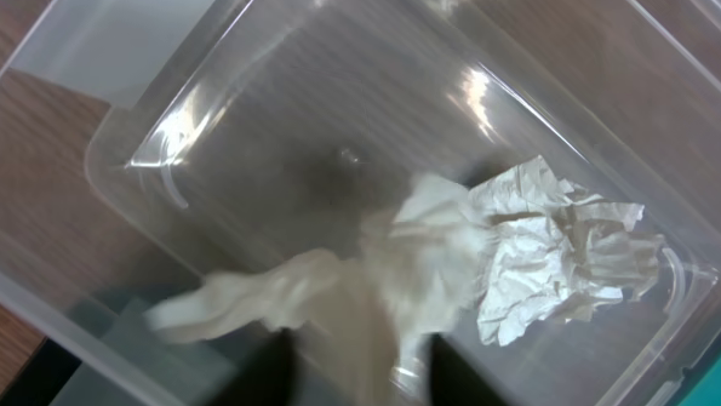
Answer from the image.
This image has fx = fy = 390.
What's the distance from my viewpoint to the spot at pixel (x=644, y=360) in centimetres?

22.4

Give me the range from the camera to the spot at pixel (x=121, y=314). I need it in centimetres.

20.4

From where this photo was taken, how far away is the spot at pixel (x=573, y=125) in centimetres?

20.9

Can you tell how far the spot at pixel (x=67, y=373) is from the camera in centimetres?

20.3

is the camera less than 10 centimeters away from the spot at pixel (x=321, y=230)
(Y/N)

N

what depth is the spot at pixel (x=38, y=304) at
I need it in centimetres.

20.2

